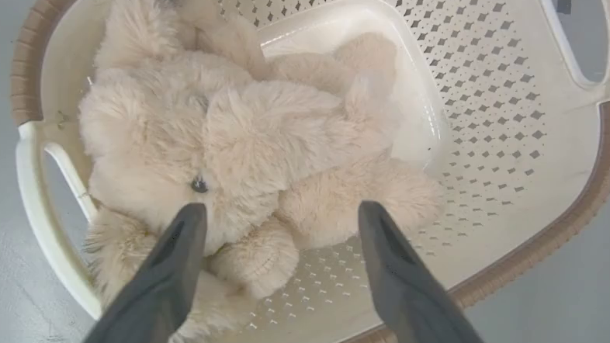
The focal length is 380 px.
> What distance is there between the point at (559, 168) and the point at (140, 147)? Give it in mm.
243 millimeters
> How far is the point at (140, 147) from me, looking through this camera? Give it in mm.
170 millimeters
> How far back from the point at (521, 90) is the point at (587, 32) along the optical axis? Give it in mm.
108 millimeters
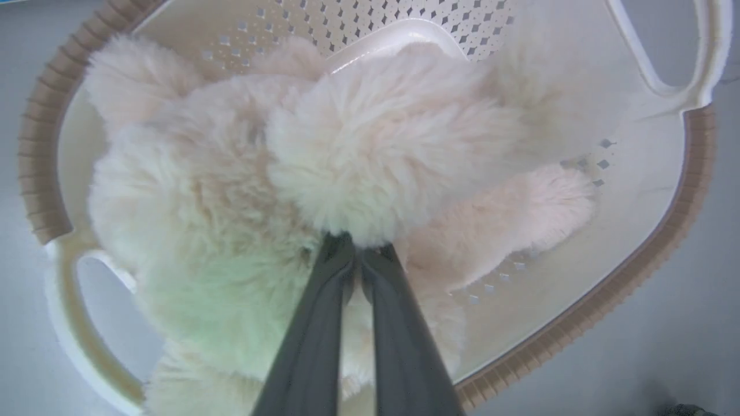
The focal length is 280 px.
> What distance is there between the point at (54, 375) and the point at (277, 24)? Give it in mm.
416 millimeters
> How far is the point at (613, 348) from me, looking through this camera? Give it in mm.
320 millimeters
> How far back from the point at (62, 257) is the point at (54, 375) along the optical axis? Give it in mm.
166 millimeters
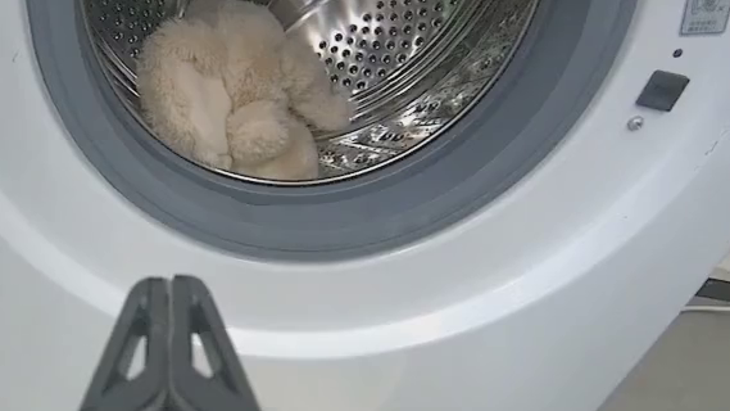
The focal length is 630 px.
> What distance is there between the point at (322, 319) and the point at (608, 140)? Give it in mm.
221 millimeters
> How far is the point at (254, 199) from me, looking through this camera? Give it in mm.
478 millimeters
